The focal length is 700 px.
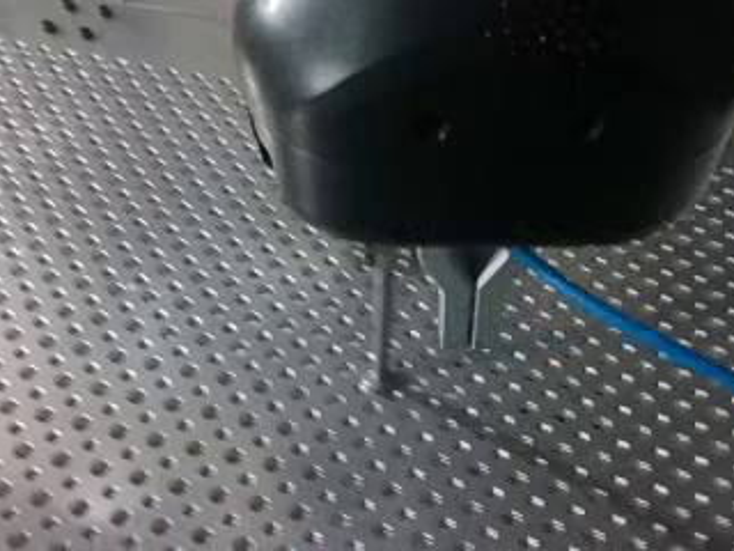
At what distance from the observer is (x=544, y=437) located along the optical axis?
0.354m

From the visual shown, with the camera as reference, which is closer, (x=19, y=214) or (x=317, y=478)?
(x=317, y=478)

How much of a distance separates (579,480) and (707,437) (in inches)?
2.97

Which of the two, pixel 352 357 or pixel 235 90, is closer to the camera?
pixel 352 357

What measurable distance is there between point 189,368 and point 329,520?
0.114 metres

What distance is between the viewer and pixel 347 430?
0.358 metres

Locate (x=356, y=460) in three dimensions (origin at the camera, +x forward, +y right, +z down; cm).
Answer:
(34.8, -0.5, 9.3)

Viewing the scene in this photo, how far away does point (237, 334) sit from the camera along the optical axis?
1.288 feet

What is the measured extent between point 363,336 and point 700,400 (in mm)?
187

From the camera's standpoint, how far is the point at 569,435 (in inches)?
13.96

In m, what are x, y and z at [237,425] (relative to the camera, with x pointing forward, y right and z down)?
(0.361, -0.066, 0.077)

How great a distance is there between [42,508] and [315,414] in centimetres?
13.3

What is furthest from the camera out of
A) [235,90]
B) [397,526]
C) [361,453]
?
[235,90]

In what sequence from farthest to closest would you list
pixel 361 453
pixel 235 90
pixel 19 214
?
pixel 235 90 → pixel 19 214 → pixel 361 453

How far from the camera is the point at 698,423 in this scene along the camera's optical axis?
0.358 m

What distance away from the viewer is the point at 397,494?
338 millimetres

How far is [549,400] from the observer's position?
36.6 centimetres

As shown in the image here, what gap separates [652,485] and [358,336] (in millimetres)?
172

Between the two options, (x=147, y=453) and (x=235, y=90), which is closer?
(x=147, y=453)

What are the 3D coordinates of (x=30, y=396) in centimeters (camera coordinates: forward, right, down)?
(37.4, -17.3, 6.3)

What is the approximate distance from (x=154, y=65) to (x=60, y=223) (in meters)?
0.155

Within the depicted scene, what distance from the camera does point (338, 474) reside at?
0.344m

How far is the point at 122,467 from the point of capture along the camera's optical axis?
0.348 metres
